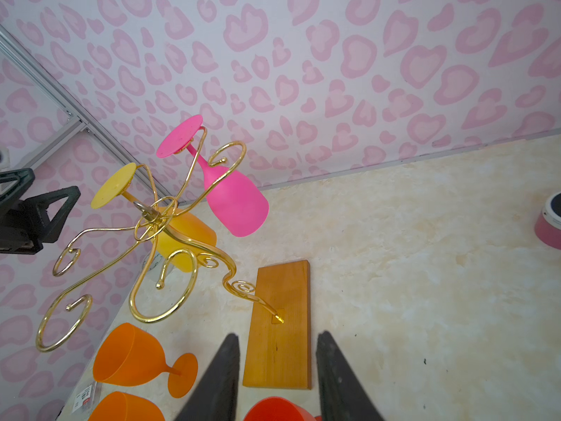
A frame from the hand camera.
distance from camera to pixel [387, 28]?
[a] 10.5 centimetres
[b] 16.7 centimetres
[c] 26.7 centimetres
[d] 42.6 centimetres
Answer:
d
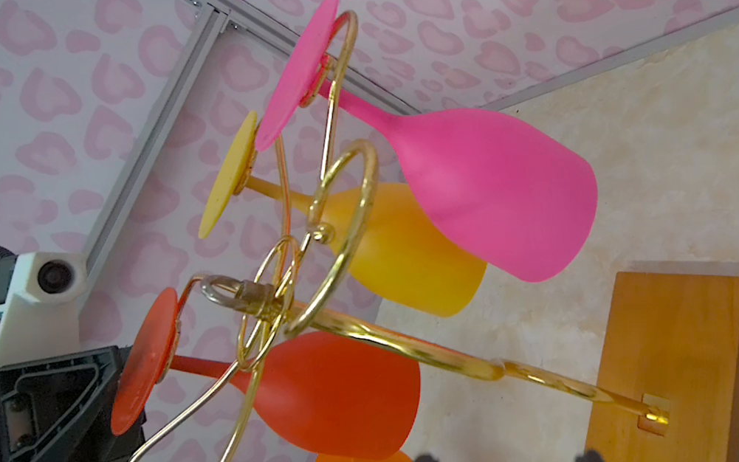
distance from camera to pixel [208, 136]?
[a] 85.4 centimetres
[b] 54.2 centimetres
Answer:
a
